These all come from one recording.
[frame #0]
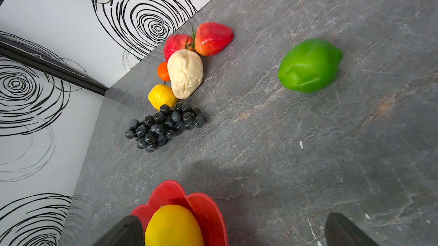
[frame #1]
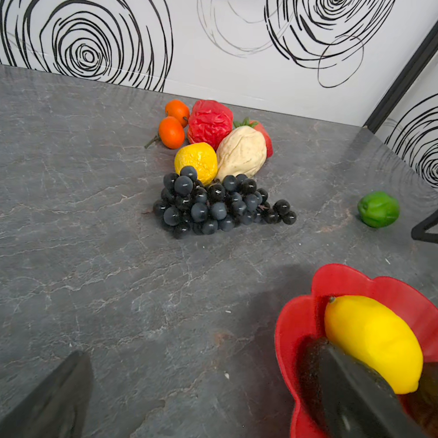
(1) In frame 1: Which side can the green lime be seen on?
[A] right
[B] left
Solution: A
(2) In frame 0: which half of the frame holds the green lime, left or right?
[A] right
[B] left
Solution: A
